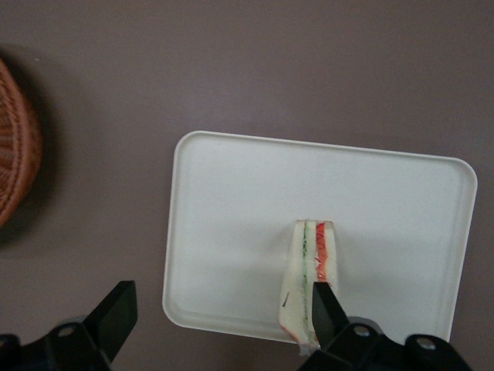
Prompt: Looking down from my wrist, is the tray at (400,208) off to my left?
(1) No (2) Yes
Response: 1

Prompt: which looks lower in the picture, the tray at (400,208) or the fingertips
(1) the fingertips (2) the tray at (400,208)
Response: 1

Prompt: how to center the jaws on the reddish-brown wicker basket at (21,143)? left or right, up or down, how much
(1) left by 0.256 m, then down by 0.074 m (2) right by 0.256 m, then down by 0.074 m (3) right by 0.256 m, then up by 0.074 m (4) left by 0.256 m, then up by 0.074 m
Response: 4

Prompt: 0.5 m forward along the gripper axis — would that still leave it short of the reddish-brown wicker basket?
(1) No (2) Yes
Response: 1

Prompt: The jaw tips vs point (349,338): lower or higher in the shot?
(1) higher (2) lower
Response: 1

